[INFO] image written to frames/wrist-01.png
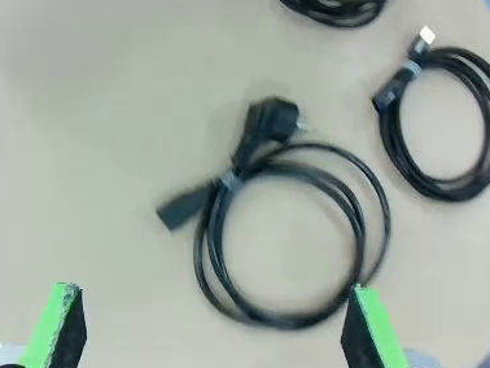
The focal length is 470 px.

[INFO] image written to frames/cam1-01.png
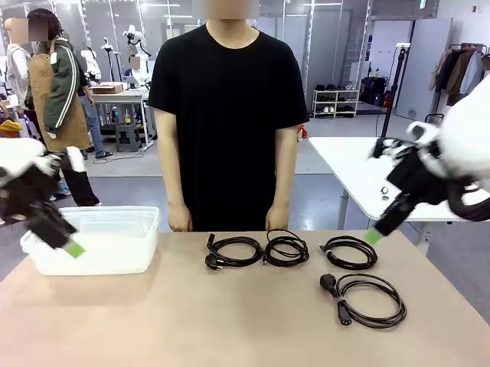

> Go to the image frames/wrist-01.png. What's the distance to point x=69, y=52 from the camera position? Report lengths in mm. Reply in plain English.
The distance from the camera to point x=69, y=52 is 392 millimeters.
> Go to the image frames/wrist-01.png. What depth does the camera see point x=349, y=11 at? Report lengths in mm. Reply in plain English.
Along the camera's viewing axis, point x=349, y=11 is 419 millimeters out.
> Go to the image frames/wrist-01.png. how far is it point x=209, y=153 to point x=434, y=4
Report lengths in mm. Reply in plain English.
The distance of point x=209, y=153 from point x=434, y=4 is about 285 millimeters.
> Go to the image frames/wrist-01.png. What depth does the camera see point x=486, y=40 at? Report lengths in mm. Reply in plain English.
Seen from the camera, point x=486, y=40 lies at a depth of 449 millimeters.
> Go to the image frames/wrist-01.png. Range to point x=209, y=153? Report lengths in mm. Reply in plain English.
The z-distance from the camera to point x=209, y=153 is 404 millimeters.
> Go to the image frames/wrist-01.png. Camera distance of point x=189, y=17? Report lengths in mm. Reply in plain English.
The camera sees point x=189, y=17 at a depth of 407 millimeters.
